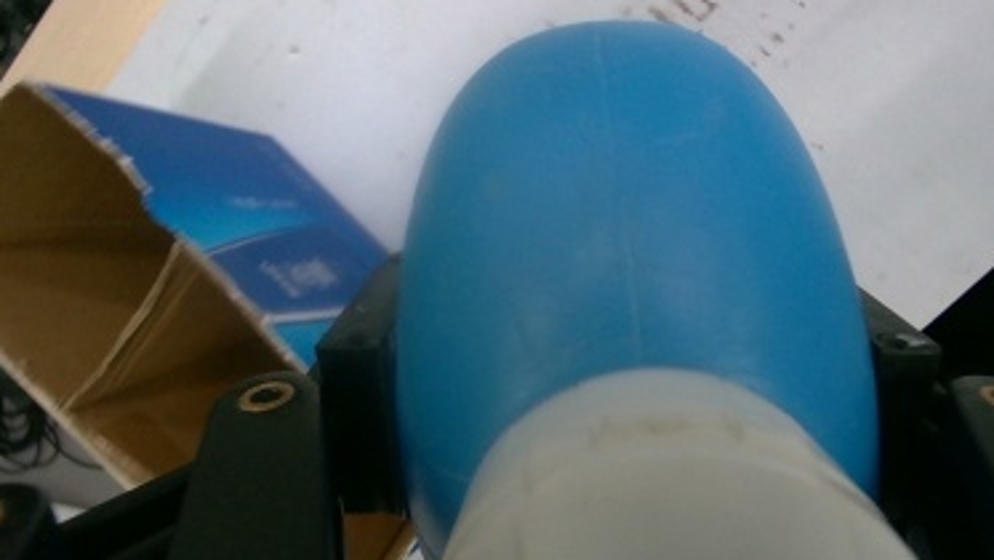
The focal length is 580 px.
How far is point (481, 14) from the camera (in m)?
0.363
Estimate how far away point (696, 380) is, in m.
0.065
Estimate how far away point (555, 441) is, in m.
0.058
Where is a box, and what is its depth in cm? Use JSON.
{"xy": [177, 260], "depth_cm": 23.7}
